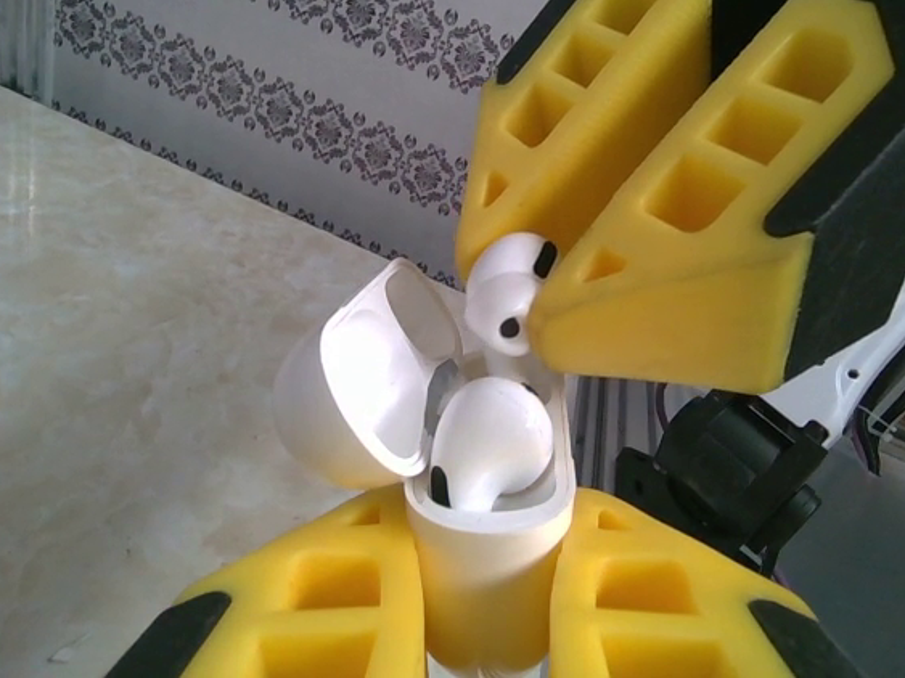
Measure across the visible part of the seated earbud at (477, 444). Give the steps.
True size ≈ 1.5 cm
Endpoints: (433, 444), (552, 444)
Size in pixels = 552 − 433 = 119 px
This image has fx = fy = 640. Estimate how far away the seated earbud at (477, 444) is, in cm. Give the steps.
Depth = focal length × true size / size in pixels = 640 × 1.5 / 119 = 8.1 cm
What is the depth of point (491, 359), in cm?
9.5
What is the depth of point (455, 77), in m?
0.636
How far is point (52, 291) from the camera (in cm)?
44.5
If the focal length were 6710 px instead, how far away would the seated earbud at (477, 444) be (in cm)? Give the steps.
Depth = focal length × true size / size in pixels = 6710 × 1.5 / 119 = 84.6 cm
